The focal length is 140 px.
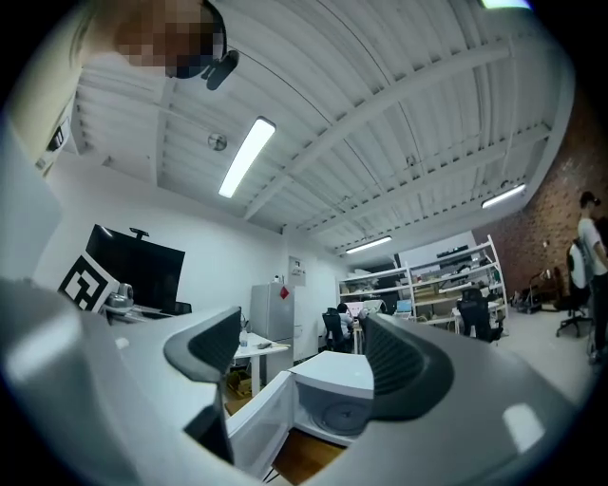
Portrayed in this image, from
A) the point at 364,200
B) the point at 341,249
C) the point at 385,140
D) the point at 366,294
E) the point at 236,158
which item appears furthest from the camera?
the point at 341,249

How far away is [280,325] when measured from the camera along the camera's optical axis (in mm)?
2179

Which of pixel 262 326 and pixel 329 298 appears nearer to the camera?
pixel 262 326

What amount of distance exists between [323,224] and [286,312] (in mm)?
2230

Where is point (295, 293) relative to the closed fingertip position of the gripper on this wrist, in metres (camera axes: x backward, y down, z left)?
(-3.028, 1.174, 0.178)

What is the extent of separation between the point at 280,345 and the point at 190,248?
2133 mm

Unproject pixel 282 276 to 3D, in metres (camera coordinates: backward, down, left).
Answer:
(-3.041, 0.802, 0.467)

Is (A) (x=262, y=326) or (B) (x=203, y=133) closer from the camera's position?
(B) (x=203, y=133)

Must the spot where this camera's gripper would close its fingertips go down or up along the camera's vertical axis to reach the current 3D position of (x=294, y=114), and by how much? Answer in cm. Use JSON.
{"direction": "up", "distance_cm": 155.8}

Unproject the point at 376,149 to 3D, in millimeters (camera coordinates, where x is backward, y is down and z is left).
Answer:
(-1763, -1330, -1065)

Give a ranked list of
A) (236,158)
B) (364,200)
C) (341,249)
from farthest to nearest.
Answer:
(341,249)
(364,200)
(236,158)

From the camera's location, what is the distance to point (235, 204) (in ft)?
9.445

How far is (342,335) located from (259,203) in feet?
10.891

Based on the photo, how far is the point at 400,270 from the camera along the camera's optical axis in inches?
127.61

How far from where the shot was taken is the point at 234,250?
2.679m

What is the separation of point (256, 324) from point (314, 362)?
6.862 ft

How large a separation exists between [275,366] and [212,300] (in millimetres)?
1537

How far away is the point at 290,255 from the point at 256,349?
7.385 feet

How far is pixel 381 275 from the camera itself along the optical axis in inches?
150.34

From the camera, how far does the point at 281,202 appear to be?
289.2cm

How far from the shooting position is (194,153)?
5.454ft

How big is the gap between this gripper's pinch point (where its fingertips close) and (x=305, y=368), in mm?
611

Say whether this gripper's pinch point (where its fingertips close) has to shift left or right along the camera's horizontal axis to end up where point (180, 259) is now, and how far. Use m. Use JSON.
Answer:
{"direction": "left", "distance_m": 1.641}

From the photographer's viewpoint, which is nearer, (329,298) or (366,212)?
(366,212)

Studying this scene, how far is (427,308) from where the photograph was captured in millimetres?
3040

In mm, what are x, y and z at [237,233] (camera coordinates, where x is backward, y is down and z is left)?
(-2834, -146, 1404)

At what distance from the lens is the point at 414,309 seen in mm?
2706
